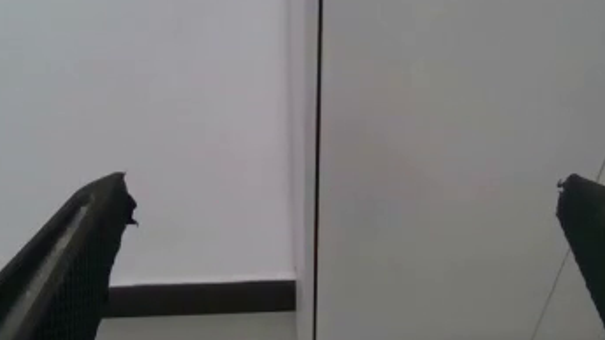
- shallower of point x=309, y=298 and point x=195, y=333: point x=309, y=298
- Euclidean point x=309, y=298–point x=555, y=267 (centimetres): 22.9
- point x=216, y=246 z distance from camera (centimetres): 78.6
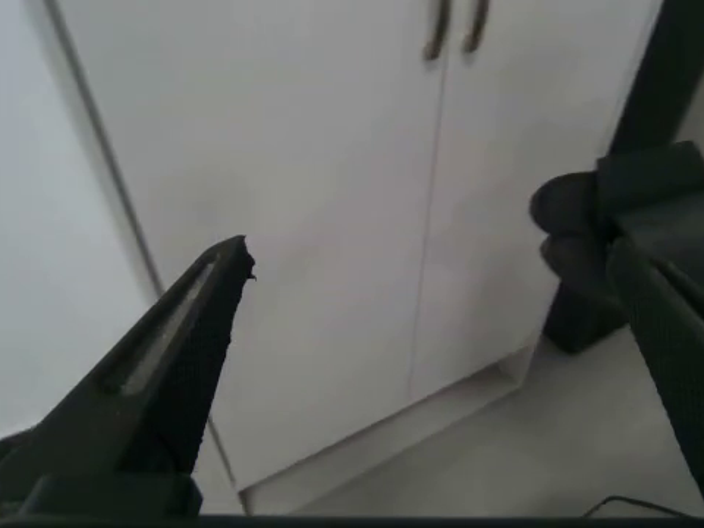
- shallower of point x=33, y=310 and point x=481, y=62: point x=481, y=62
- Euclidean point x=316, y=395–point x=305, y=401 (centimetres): 1.2
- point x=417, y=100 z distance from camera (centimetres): 33.9
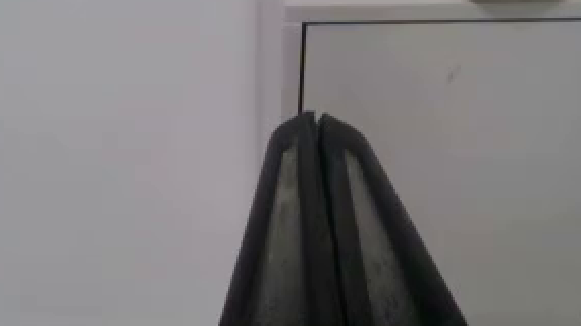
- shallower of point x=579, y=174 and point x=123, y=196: point x=579, y=174
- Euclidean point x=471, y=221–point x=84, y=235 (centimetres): 47.5
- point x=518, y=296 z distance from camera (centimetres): 47.8
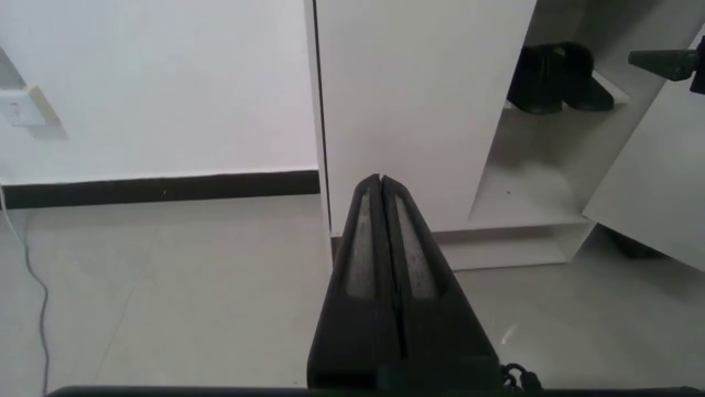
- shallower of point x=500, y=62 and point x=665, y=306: point x=500, y=62
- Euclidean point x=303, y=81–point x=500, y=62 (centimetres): 35.8
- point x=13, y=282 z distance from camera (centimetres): 66.2
